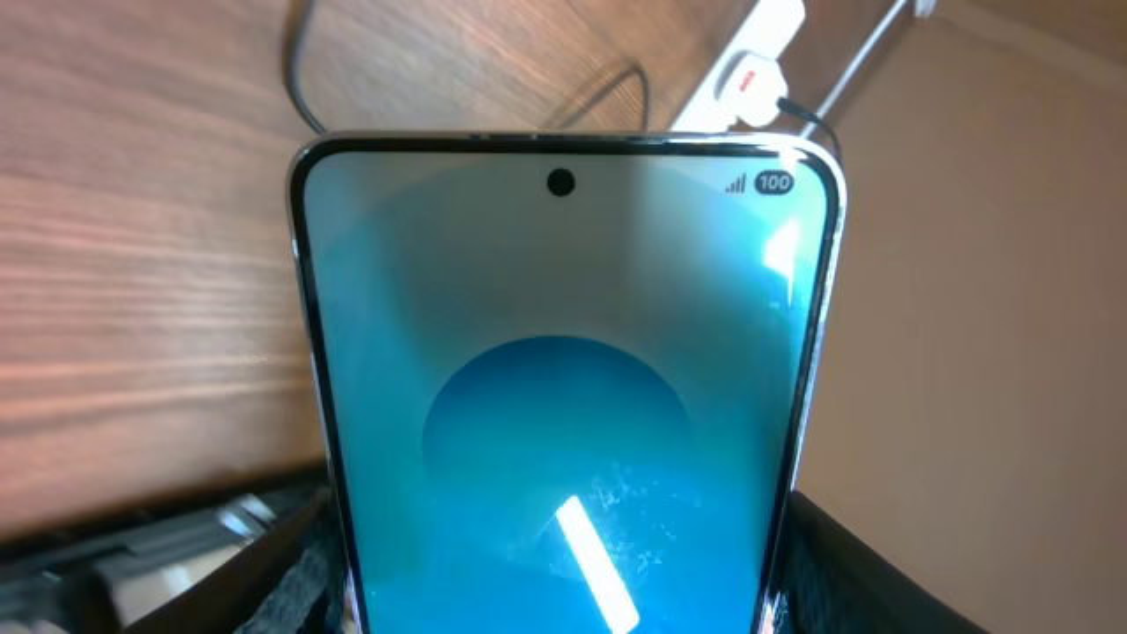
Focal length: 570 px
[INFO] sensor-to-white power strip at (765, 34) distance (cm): 48.0
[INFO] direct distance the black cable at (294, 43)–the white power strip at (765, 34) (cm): 38.8
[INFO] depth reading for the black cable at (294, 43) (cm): 25.1
